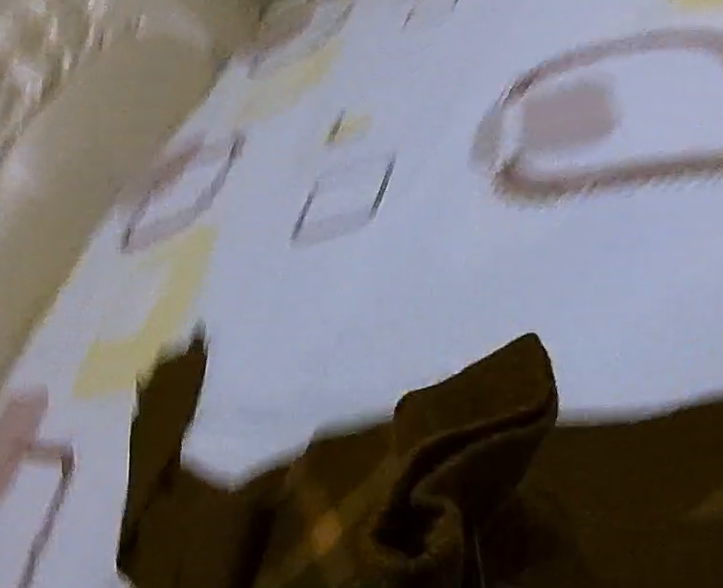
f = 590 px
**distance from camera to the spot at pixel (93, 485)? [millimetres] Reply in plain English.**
In camera coordinates, the spot at pixel (93, 485) has a depth of 508 mm.

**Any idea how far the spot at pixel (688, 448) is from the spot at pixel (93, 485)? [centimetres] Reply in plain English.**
From the spot at pixel (688, 448) to the spot at pixel (93, 485) it is 50.7 cm.

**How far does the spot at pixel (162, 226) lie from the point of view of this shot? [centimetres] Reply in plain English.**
From the viewpoint of this photo, the spot at pixel (162, 226) is 85.4 cm away.

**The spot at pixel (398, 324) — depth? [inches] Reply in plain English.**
The camera sees the spot at pixel (398, 324) at a depth of 16.1 in.

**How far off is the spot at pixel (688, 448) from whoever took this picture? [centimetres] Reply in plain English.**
From the lens, the spot at pixel (688, 448) is about 22.9 cm away.

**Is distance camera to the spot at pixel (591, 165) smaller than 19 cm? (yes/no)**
No.

